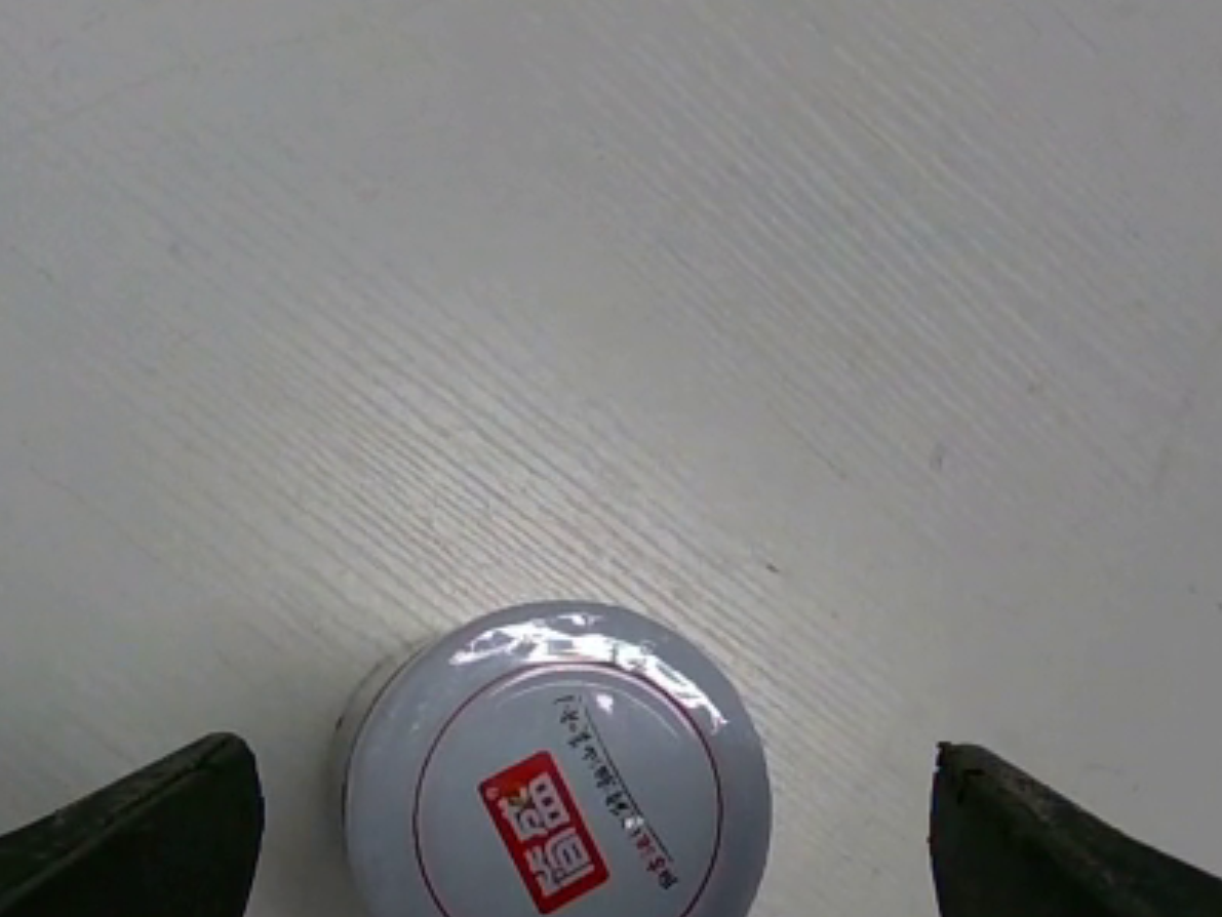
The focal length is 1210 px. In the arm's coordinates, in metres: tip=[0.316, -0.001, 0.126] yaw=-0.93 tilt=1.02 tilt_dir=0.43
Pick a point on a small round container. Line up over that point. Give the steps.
Small round container: at (555, 789)
Where the gripper would land: (552, 764)
Offset right in the picture ≈ 0.000 m
Offset up in the picture ≈ -0.004 m
Picture right, in the arm's axes = (cos(yaw), sin(yaw)) = (cos(-0.93), sin(-0.93)) = (0.598, -0.802)
Picture up, in the arm's axes = (-sin(yaw), cos(yaw)) = (0.802, 0.598)
Move = offset right * picture right + offset up * picture up = 0.000 * (0.598, -0.802) + (-0.004) * (0.802, 0.598) = (-0.003, -0.002) m
New position = tip + move = (0.316, -0.001) + (-0.003, -0.002) = (0.313, -0.003) m
Length of the move = sqrt((-0.003)^2 + (-0.002)^2) = 0.004 m
Lined up already (within 0.02 m)? 0.004 < 0.02, so yes
